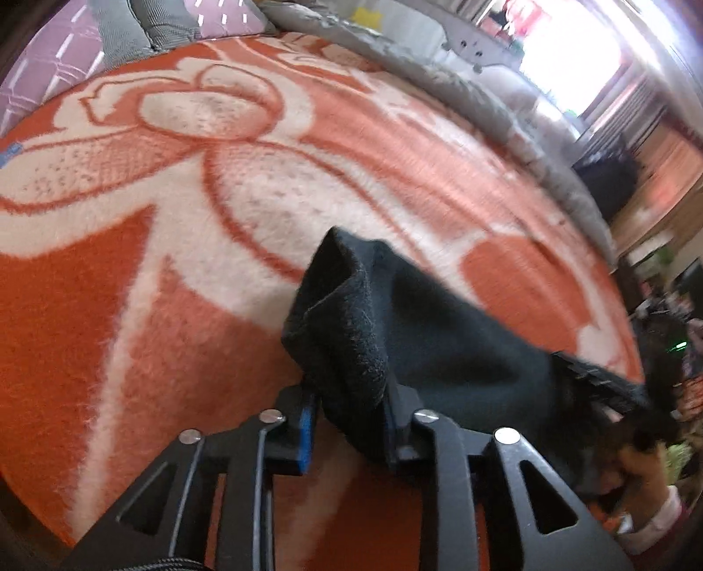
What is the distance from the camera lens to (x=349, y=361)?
3.57 inches

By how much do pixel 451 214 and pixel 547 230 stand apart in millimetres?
397

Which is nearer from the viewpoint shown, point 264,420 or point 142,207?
point 264,420

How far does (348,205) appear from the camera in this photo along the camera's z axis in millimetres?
244

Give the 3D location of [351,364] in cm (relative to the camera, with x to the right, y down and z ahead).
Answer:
(0.2, 2.4, 9.1)

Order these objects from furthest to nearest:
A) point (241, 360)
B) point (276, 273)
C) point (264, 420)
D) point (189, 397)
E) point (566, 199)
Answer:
point (566, 199) → point (276, 273) → point (241, 360) → point (189, 397) → point (264, 420)

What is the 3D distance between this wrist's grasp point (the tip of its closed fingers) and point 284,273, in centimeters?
8.2

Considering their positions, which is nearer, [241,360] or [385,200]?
[241,360]

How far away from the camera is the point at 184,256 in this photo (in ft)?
0.51

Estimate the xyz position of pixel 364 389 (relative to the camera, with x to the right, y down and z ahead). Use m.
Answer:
(0.006, 0.034, 0.091)

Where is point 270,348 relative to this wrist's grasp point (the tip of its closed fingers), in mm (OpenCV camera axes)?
(-44, -3, 21)

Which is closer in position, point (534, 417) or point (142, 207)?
point (142, 207)

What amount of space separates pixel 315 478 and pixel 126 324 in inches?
5.41

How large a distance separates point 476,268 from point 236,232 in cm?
24.9

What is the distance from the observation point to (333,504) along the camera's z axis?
116 millimetres

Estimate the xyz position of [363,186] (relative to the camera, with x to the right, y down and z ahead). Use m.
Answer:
(0.017, -0.112, 0.269)

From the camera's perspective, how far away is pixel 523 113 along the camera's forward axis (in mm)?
1051

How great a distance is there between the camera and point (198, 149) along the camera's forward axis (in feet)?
0.68

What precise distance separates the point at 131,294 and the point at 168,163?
0.447 feet

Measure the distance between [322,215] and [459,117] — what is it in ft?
2.55

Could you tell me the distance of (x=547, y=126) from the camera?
41.01 inches

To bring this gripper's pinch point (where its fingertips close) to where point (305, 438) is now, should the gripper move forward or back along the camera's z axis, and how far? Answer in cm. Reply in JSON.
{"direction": "back", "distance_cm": 5.7}

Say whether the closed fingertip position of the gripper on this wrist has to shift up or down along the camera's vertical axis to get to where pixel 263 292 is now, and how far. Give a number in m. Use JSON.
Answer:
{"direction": "up", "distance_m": 0.035}

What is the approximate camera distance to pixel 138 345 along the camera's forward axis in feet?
0.38

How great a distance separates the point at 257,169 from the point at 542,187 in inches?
39.17

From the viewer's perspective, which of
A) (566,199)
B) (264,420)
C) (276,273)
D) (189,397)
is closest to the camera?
(264,420)

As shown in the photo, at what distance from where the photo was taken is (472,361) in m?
0.16
